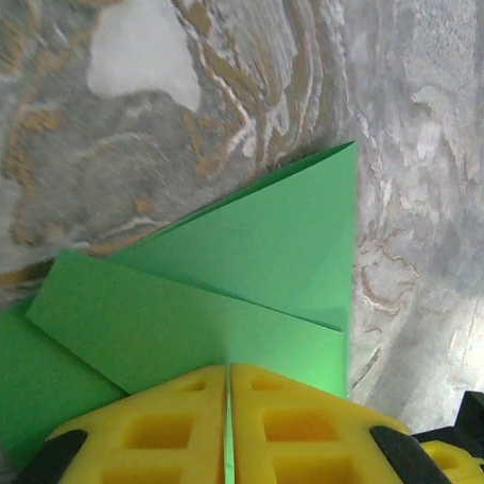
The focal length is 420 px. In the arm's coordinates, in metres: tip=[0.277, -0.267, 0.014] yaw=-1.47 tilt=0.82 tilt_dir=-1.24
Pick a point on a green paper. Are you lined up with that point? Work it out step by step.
Green paper: at (30, 385)
Where the gripper would land if it went straight down: (214, 380)
Gap right in the image ≈ -0.039 m
Gap up in the image ≈ 0.020 m
Image right, in the arm's axes = (cos(yaw), sin(yaw)) = (cos(-1.47), sin(-1.47)) = (0.101, -0.995)
Image up, in the arm's axes = (-sin(yaw), cos(yaw)) = (0.995, 0.101)
Move = gap right · image right + gap up · image up = -0.039 · (0.101, -0.995) + 0.020 · (0.995, 0.101) = (0.016, 0.041) m
Goal = tip + move = (0.277, -0.267) + (0.016, 0.041) = (0.293, -0.226) m
Length of the move = √(0.016² + 0.041²) = 0.044 m
Lined up (within 0.02 m)? 0.044 ≥ 0.02, so no
